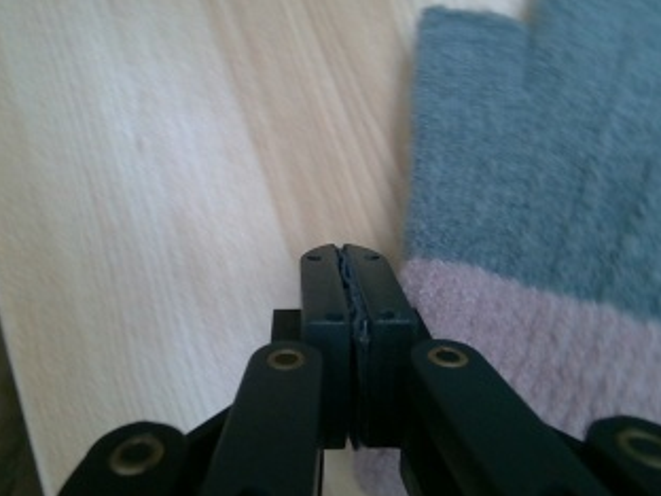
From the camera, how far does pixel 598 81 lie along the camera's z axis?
0.128 meters

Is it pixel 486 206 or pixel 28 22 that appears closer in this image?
pixel 486 206

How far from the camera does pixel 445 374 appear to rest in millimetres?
65

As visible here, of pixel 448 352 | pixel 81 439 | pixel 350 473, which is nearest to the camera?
pixel 448 352

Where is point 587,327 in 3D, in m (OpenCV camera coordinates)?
(0.054, 0.017, 0.101)

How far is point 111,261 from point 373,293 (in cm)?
7.9

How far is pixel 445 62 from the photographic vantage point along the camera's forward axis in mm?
126

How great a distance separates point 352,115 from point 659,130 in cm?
8.1

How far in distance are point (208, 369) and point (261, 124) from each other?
2.65 inches

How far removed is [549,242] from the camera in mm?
104

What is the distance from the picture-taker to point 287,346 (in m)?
0.069

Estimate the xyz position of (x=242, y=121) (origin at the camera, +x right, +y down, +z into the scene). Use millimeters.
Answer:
(-24, -35, 126)

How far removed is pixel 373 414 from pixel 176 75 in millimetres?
106

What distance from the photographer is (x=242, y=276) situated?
12.0cm

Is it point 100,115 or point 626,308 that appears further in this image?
point 100,115

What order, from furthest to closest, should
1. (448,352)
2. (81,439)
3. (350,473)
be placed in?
(81,439)
(350,473)
(448,352)

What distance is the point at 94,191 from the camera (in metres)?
0.125

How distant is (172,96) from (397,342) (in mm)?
96

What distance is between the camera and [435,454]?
65mm

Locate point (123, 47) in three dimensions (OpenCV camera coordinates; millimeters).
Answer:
(-60, -58, 130)

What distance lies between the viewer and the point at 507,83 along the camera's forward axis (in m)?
0.128

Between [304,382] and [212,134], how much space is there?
0.280 ft

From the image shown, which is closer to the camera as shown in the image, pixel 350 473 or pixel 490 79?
pixel 350 473
